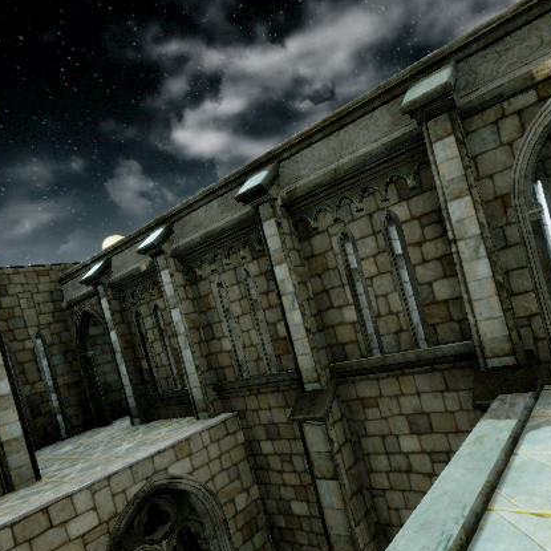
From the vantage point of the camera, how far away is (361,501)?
316 inches

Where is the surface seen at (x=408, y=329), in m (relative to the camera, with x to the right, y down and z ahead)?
(2.40, 0.99, 7.34)

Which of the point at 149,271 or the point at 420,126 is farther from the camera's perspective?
the point at 149,271

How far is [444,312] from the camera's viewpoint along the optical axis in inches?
271

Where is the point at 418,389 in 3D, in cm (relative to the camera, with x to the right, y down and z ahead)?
(260, 207, 725)

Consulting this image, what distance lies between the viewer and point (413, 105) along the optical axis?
624 cm

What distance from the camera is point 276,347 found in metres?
9.48

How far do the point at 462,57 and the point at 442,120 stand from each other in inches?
36.6

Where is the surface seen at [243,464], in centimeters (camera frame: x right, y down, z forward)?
(-74, 463, 1018)

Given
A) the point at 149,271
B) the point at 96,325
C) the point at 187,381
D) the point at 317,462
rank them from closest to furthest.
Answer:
1. the point at 317,462
2. the point at 187,381
3. the point at 149,271
4. the point at 96,325

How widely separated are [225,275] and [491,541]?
8256 mm

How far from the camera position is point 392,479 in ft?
25.4

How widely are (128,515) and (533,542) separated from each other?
755 cm

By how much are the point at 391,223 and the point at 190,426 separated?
266 inches

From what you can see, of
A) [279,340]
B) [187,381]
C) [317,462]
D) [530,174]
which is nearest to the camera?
[530,174]

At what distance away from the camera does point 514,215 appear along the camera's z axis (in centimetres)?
581

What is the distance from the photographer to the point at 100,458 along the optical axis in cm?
963

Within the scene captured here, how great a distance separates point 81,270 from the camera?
14360 millimetres

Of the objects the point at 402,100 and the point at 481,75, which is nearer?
the point at 481,75

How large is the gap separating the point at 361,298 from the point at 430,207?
7.05 ft

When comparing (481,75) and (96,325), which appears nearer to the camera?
(481,75)

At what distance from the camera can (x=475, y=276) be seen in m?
6.14

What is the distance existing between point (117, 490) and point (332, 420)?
423cm
